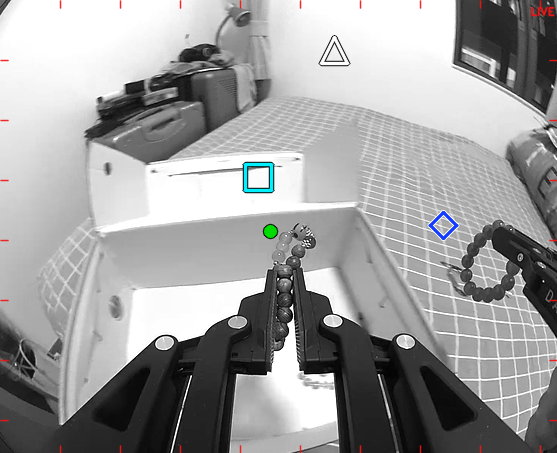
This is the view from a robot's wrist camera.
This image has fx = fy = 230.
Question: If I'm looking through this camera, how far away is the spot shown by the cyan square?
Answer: ~0.484 meters

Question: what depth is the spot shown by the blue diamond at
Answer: ~0.471 meters

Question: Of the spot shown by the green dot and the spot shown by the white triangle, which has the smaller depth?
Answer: The spot shown by the green dot

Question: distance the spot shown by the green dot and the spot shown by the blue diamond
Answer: ~0.454 meters

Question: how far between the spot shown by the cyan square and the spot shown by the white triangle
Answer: ~0.954 meters

